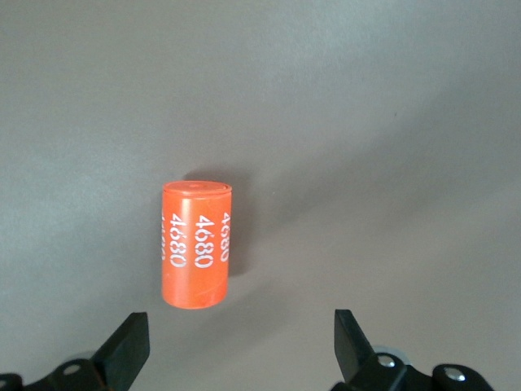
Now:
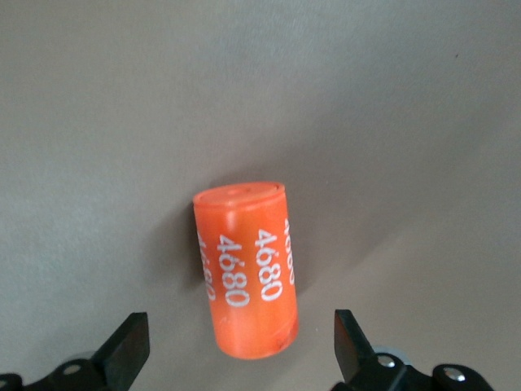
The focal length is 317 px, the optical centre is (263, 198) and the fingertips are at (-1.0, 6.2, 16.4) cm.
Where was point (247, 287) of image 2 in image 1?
[185, 254]
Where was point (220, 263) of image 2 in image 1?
[170, 233]
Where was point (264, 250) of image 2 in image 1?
[202, 230]
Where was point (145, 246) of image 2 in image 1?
[126, 213]
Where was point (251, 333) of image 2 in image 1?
[184, 289]
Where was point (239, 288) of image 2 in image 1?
[180, 254]
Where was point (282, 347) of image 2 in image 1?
[206, 305]
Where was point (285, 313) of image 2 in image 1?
[212, 280]
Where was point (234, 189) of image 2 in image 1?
[195, 183]
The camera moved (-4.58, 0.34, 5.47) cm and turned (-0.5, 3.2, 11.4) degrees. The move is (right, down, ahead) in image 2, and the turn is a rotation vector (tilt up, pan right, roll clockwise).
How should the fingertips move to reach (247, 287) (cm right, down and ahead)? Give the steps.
Match in image 1: (185, 254)
Lens distortion: small
Without the rotation = (185, 254) rotated by (0.5, -3.2, -11.4) degrees = (179, 268)
Parallax in x = 179 - 247 = -68 px
Pixels from centre = 179 - 263 = -84 px
Depth = (focal length × move right - pixels from centre × move ahead) / parallax = (317 × (-4.58) - (-84) × 5.47) / (-68) = (-1451.86 - (-459.48)) / (-68) = -992.38 / (-68) = 14.6 cm
Right of the camera = (x - centre x) × depth / focal length = (247 - 263) × 14.6 / 317 = -0.7 cm
Down from the camera = (y - centre y) × depth / focal length = (287 - 198) × 14.6 / 317 = 4.1 cm
Offset = (right, down, depth) - fingertips = (-0.7, 4.1, 14.6) - (-1.0, 6.2, 16.4) = (0.3, -2.1, -1.8) cm
Would the fingertips close on that exact spot? no
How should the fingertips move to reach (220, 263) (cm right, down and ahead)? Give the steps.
Match in image 1: (170, 233)
Lens distortion: small
Without the rotation = (170, 233) rotated by (0.5, -3.2, -11.4) degrees = (159, 251)
Parallax in x = 159 - 220 = -61 px
Pixels from centre = 159 - 263 = -104 px
Depth = (focal length × move right - pixels from centre × move ahead) / parallax = (317 × (-4.58) - (-104) × 5.47) / (-61) = (-1451.86 - (-568.88)) / (-61) = -882.98 / (-61) = 14.5 cm
Right of the camera = (x - centre x) × depth / focal length = (220 - 263) × 14.5 / 317 = -2.0 cm
Down from the camera = (y - centre y) × depth / focal length = (263 - 198) × 14.5 / 317 = 3.0 cm
Offset = (right, down, depth) - fingertips = (-2.0, 3.0, 14.5) - (-1.0, 6.2, 16.4) = (-1.0, -3.2, -1.9) cm
Would the fingertips close on that exact spot? no
